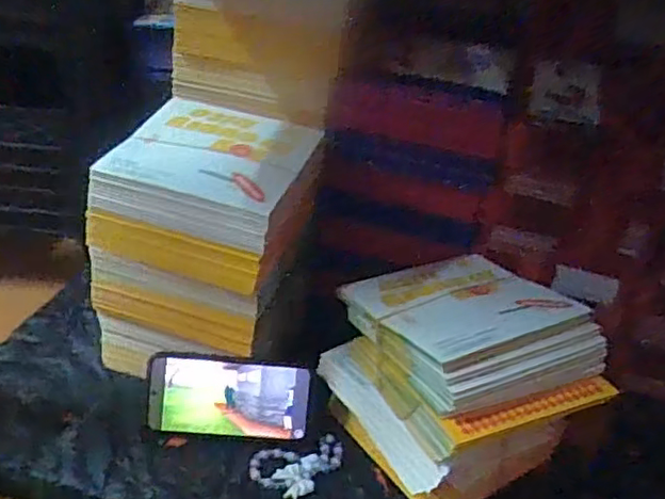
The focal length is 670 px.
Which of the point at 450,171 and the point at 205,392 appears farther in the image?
the point at 450,171

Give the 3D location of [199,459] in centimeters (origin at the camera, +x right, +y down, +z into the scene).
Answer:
(-12.5, 19.7, 62.7)

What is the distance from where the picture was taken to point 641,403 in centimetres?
76.7

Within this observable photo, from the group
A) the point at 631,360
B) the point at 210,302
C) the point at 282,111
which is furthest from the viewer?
the point at 631,360

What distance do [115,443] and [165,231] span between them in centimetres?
20.5

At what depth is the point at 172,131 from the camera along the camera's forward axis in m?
0.66

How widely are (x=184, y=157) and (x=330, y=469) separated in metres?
0.33

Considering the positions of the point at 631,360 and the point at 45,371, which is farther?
the point at 631,360

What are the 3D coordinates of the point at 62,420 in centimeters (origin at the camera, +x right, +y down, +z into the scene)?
(-26.1, 16.5, 64.3)

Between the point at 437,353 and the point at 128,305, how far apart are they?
32.0cm

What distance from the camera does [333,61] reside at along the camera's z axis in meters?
0.66

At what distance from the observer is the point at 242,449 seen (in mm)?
642

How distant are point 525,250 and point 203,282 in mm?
343

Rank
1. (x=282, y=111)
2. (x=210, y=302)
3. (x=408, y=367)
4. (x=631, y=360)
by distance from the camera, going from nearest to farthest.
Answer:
(x=408, y=367)
(x=210, y=302)
(x=282, y=111)
(x=631, y=360)

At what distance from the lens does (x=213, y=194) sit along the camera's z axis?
58.9cm

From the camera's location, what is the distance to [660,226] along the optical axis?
2.255 feet

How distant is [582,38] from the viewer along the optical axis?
67.8 cm

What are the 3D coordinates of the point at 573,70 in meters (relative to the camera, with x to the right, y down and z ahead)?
(0.247, -0.183, 0.681)

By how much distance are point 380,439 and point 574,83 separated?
1.325 ft

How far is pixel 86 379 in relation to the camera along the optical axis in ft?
2.27

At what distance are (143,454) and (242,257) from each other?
208 millimetres

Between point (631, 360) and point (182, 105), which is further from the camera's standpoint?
point (631, 360)

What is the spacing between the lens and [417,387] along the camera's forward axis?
1.809 ft
